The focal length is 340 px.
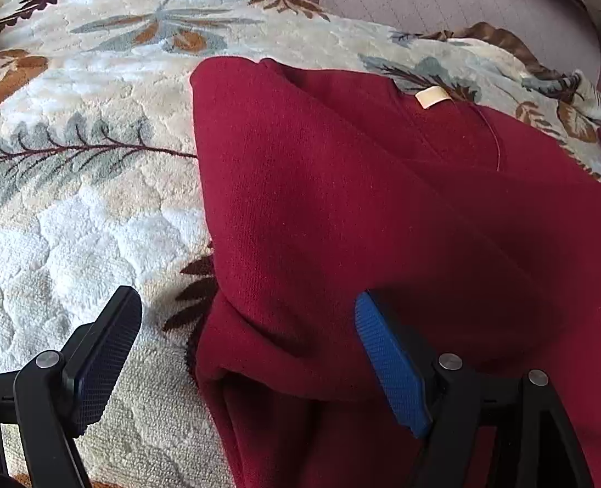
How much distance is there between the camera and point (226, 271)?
0.120m

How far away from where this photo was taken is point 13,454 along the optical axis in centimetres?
7.2

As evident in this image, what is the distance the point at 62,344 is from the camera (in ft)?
0.340

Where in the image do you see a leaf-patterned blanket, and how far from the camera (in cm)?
(32,208), 12.7 cm

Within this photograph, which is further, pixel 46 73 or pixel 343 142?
pixel 46 73

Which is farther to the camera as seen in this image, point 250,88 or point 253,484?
point 250,88

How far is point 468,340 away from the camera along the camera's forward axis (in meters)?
0.129

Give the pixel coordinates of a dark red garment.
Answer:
[389, 208]

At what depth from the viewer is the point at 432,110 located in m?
0.240

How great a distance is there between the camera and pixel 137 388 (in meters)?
0.105

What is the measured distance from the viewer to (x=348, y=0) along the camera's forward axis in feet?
1.205

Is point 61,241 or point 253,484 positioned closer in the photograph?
point 253,484

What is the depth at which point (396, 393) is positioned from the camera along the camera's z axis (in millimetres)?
83

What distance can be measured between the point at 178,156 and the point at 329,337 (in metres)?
0.121

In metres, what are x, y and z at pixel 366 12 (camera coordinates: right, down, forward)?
(0.105, -0.311, 0.382)

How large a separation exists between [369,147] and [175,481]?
148mm

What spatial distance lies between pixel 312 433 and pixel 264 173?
10.0 centimetres

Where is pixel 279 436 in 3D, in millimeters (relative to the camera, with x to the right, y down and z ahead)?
(-5, 66, 103)

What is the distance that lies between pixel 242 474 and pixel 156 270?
0.289 feet
